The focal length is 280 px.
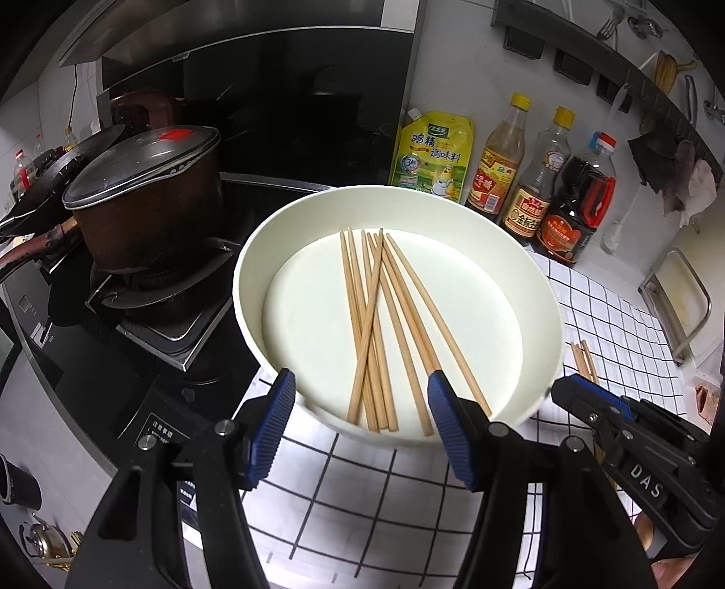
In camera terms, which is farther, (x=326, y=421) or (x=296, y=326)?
(x=296, y=326)

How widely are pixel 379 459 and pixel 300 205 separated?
0.820 ft

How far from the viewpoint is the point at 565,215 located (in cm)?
34.7

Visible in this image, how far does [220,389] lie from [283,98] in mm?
439

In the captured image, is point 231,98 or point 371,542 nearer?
point 371,542

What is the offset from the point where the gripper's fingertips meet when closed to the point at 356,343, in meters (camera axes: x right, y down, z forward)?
(-0.004, -0.002, 0.101)

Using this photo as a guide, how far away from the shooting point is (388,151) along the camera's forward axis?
1.271ft

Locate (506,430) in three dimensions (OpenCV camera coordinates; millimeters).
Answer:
(46, 40, 73)

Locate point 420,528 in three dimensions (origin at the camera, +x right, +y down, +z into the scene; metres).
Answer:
(0.043, 0.165, 0.152)

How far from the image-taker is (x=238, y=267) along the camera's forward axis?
0.196 metres

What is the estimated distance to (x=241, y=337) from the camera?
250 mm

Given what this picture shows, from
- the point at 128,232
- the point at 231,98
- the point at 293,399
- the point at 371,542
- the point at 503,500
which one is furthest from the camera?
the point at 231,98

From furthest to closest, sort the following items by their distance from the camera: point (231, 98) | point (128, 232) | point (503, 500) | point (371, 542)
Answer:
point (231, 98)
point (128, 232)
point (371, 542)
point (503, 500)

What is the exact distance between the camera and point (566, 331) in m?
0.306

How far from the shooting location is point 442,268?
317 millimetres

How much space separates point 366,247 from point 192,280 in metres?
0.191

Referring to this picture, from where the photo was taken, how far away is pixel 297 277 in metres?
0.277

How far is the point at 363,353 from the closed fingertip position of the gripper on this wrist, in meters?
0.090

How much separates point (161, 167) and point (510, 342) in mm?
363

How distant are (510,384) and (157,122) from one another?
0.468 m

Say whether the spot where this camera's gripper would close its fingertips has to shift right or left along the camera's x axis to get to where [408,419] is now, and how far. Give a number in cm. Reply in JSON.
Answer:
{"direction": "right", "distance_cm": 3.5}

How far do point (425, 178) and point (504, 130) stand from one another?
166 millimetres

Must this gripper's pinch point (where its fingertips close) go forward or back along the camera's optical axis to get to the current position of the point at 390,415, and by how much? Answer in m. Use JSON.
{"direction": "forward", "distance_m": 0.059}

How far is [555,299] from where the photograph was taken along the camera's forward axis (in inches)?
8.65

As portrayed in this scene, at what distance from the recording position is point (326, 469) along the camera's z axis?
7.06 inches

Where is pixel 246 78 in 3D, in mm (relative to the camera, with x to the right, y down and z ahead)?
(-199, -390, 329)

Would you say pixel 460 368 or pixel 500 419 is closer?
pixel 500 419
